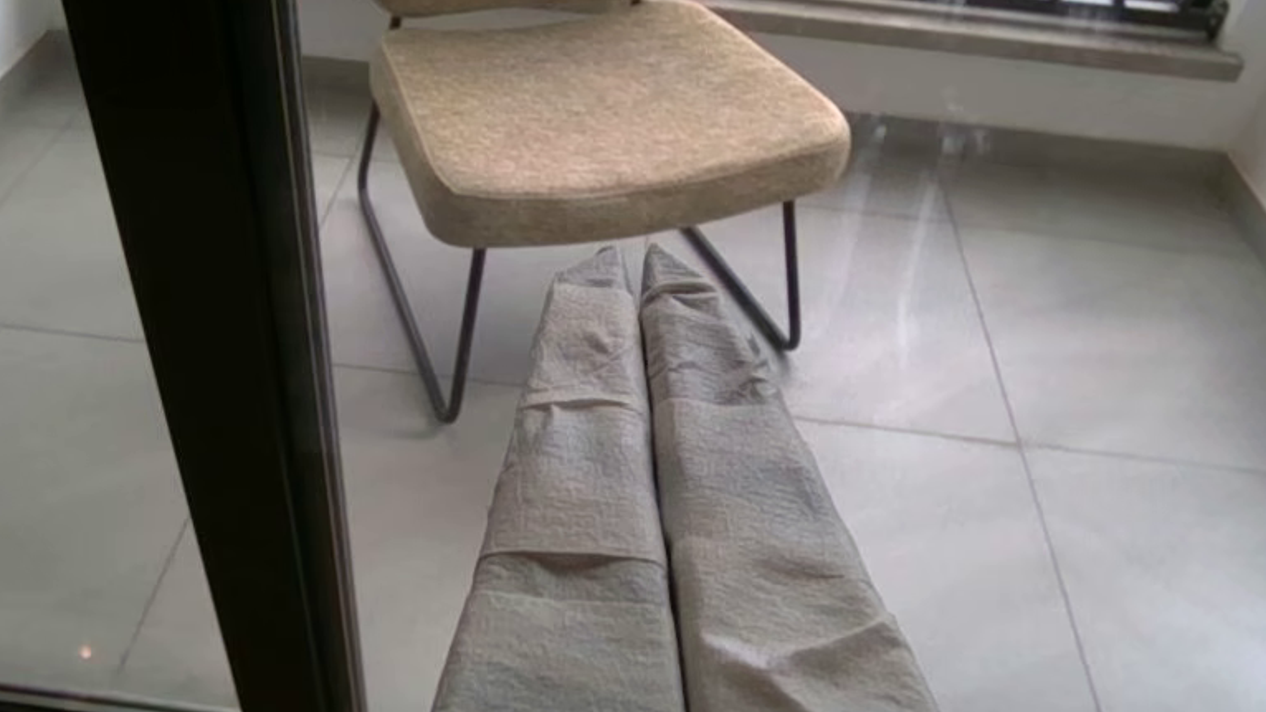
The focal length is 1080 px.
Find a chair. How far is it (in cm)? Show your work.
Location: (574, 53)
Endpoints: (371, 78), (797, 72)
Span in pixels = sqrt((797 - 371)^2 + (78 - 72)^2) = 426 px
True span: about 65.0 cm
Distance from the camera = focal length * true span / span in pixels = 1080 * 65.0 / 426 = 164.8 cm
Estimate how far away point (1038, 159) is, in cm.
220.2
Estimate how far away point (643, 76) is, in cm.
164.9
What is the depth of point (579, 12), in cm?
182.3
